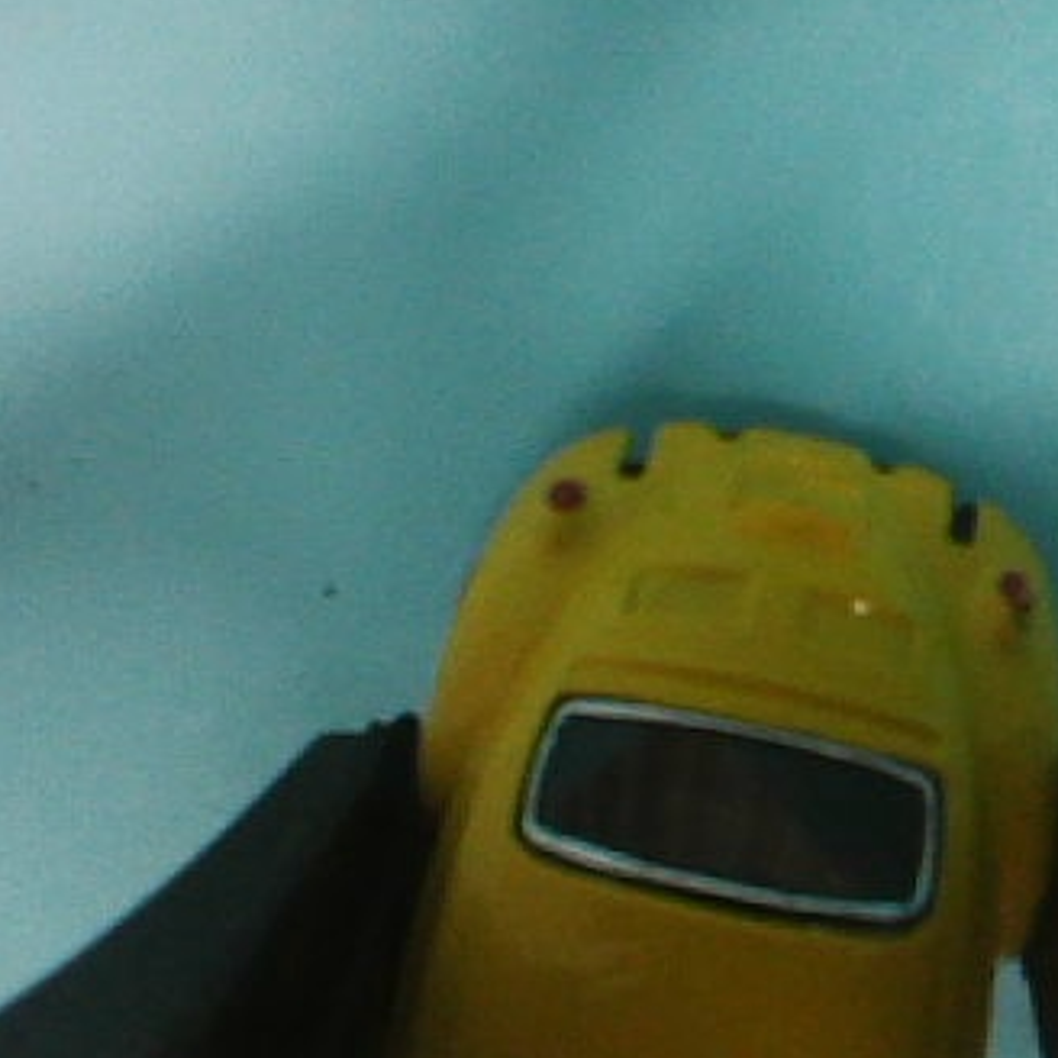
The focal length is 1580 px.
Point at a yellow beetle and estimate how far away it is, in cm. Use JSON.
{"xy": [749, 727], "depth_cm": 10.1}
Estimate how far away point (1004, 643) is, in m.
0.11
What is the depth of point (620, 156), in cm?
12.7
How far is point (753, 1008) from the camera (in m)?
0.10
